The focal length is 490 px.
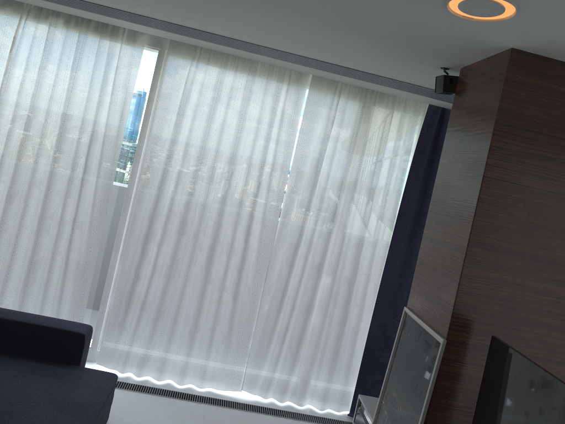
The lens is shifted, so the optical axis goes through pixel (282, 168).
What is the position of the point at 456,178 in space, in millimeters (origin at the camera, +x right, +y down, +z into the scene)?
(871, 51, 2439)

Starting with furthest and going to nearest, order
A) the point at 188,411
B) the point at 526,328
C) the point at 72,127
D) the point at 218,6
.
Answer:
the point at 72,127 > the point at 188,411 > the point at 218,6 > the point at 526,328

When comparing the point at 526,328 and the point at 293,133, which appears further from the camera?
the point at 293,133

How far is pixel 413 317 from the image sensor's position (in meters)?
2.53

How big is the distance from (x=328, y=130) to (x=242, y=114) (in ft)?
2.22

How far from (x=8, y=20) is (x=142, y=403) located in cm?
293

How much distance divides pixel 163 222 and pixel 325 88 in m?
1.63

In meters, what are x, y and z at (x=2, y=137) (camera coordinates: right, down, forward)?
(-2.10, -0.23, 3.66)

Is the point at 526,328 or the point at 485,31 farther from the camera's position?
the point at 526,328

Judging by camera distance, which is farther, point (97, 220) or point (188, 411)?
point (97, 220)

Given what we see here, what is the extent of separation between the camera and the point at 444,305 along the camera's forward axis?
226cm

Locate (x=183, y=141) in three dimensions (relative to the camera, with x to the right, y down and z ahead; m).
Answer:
(-0.76, -0.21, 3.75)

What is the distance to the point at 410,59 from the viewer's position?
274 cm

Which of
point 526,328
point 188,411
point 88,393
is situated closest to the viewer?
point 526,328

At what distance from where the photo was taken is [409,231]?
390 cm

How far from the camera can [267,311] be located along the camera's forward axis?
3.82 m

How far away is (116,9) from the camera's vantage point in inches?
122

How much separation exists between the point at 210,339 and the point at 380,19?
2698 millimetres

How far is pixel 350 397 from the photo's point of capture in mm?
3919

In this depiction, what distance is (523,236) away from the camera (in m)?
2.21

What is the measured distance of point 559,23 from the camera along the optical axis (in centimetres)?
183

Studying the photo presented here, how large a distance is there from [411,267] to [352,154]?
101 centimetres

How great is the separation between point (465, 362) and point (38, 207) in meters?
3.12
